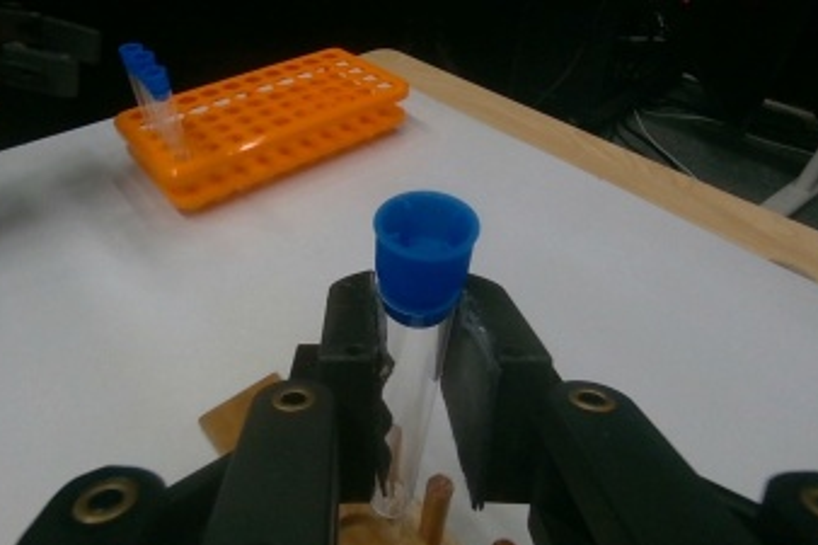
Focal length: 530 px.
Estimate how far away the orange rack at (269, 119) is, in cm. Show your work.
Actual size ≈ 24.5 cm
Edge pixels: (142, 166), (401, 80)
Size in the image = sqrt((401 - 142)^2 + (166 - 80)^2) = 273 px
Distance from the camera = focal length * actual size / size in the image = 530 * 24.5 / 273 = 47.6 cm
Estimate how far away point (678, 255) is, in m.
0.38
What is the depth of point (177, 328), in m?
0.34
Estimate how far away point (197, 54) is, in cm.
110.3
